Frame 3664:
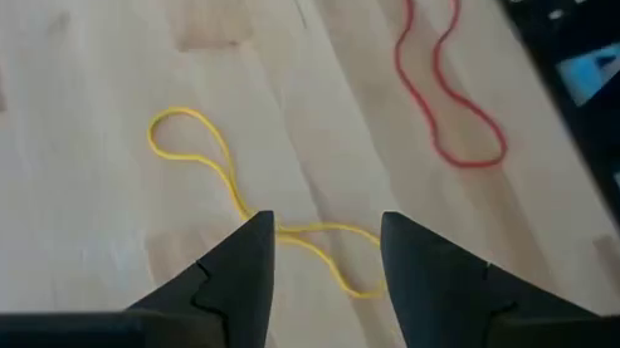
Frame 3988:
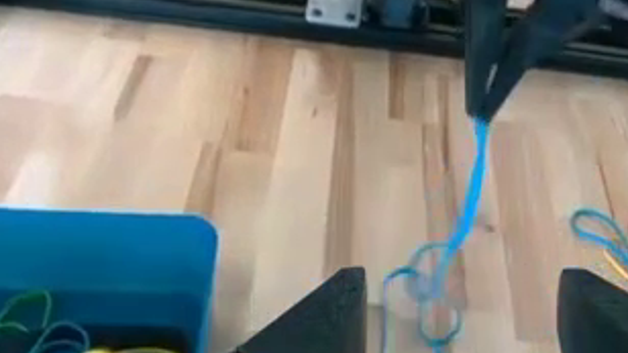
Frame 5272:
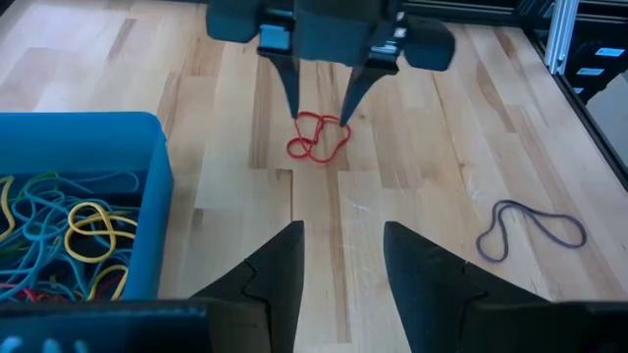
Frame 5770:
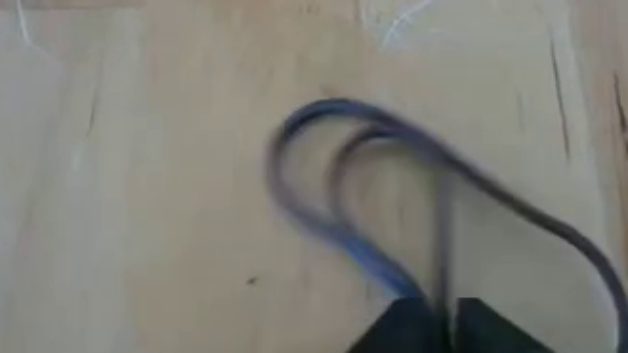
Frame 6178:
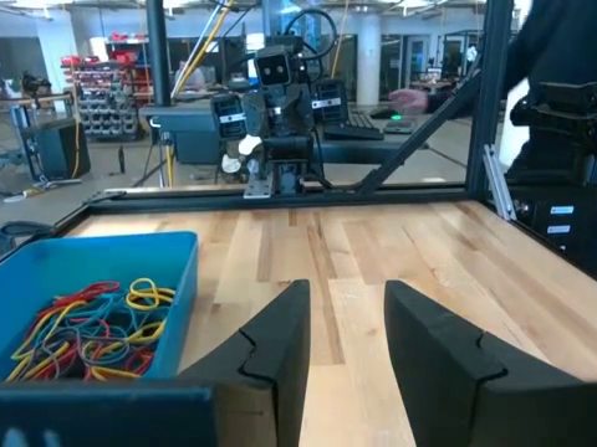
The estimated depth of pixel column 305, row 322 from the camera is 83 mm.
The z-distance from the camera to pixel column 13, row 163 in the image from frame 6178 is 3636 mm.
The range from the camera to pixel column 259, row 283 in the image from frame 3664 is 81 mm.
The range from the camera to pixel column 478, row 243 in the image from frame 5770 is 101 mm.
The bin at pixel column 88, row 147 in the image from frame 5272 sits 267 mm from the camera.
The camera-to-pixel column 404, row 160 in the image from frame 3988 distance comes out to 528 mm.
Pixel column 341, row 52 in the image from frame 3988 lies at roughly 619 mm from the camera.
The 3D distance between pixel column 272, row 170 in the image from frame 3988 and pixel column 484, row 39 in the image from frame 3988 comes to 232 mm.
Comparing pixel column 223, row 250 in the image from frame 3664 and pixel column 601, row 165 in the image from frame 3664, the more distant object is pixel column 601, row 165 in the image from frame 3664.
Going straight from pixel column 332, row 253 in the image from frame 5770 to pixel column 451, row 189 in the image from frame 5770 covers 23 mm.
